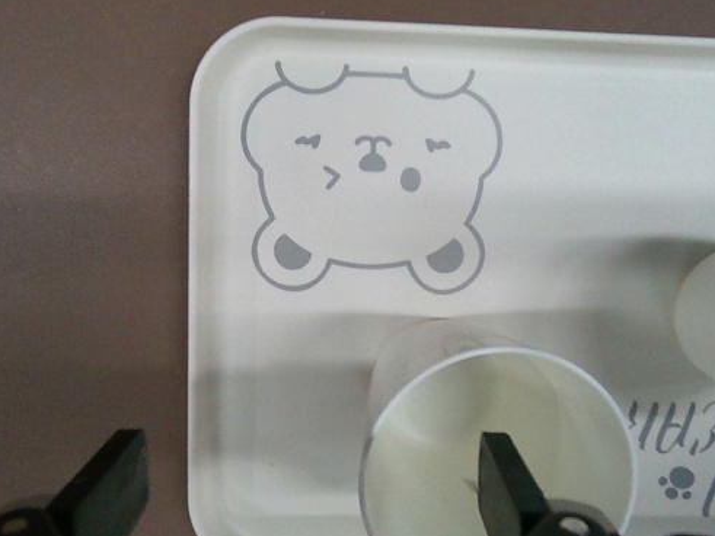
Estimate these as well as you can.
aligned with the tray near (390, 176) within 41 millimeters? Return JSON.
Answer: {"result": false}
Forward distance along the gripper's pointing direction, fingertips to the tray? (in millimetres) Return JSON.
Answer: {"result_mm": 70}
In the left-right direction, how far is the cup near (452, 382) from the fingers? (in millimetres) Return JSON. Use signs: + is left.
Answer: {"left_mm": -53}
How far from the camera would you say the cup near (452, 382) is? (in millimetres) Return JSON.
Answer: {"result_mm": 233}
